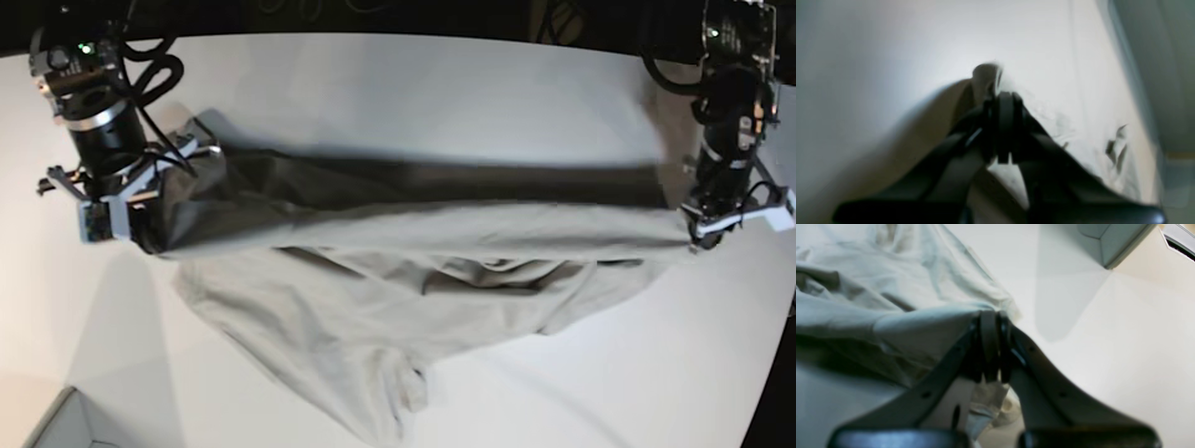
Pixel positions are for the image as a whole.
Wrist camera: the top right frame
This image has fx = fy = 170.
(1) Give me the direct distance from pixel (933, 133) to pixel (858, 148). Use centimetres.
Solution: 5.6 centimetres
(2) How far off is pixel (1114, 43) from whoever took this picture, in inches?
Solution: 18.7 inches
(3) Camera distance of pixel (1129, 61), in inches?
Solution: 21.0 inches
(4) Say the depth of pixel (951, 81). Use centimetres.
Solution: 17.9 centimetres
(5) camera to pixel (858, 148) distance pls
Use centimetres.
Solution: 12.8 centimetres
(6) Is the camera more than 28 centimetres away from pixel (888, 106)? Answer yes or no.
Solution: no
